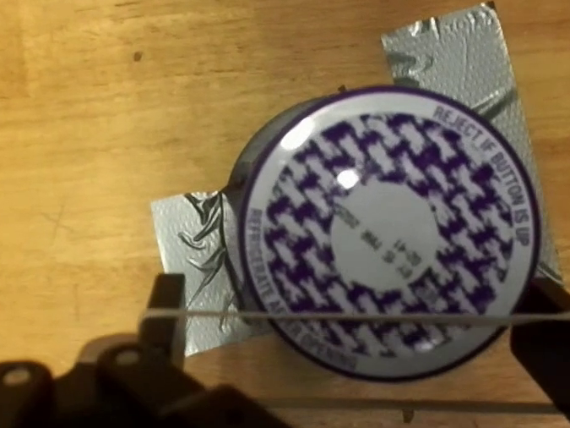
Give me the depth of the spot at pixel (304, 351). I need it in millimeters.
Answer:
140 mm
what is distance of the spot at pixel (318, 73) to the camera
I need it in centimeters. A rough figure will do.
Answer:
27 cm
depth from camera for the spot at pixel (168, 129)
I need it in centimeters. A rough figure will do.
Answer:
28 cm
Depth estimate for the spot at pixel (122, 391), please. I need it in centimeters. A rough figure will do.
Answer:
10 cm
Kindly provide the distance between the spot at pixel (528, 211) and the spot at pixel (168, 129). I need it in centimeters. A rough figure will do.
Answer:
18 cm
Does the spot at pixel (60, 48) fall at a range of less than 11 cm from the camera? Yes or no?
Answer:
no
